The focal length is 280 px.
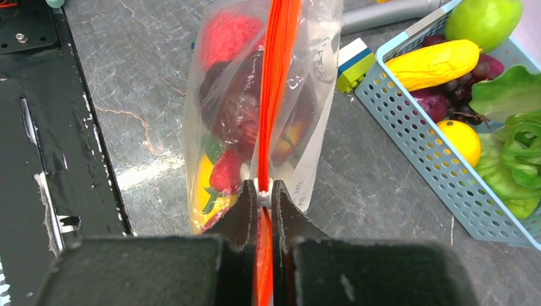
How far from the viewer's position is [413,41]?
1.246 ft

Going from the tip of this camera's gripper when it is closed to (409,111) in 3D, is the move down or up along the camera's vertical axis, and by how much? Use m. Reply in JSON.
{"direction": "up", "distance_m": 0.069}

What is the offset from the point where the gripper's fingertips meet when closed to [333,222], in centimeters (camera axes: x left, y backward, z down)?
(-8.3, -20.0, 7.0)

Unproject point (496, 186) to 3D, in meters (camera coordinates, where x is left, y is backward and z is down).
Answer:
(-0.276, -0.332, 0.040)

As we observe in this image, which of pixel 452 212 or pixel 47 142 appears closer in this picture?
pixel 47 142

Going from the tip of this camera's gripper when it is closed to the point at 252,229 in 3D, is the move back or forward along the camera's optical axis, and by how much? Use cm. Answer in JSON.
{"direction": "back", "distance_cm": 6.7}

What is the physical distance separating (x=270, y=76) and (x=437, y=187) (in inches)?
13.80

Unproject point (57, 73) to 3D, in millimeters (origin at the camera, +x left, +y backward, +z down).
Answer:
(260, -335, -99)

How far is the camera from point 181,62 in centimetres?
37.2

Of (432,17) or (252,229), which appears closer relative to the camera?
(252,229)

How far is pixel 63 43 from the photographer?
1.144ft

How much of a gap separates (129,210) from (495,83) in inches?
18.28

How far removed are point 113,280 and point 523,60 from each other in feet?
1.75

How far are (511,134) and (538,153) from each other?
0.03 metres

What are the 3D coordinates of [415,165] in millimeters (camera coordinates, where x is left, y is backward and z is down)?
(-204, -384, 16)

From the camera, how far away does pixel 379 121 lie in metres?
0.39

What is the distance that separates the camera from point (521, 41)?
0.52 metres

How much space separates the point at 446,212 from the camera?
38.3cm

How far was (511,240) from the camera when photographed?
1.055ft

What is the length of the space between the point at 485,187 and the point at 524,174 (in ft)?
0.19

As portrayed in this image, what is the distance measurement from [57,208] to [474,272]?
0.52 metres

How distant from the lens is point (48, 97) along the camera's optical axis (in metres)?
0.33

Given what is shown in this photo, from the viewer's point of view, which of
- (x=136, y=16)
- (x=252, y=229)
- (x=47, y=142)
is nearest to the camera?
(x=252, y=229)

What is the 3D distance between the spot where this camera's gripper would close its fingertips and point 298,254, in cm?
11.5

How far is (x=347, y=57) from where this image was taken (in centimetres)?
38.5

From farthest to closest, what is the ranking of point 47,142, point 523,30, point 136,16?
point 523,30
point 136,16
point 47,142

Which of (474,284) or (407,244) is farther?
(474,284)
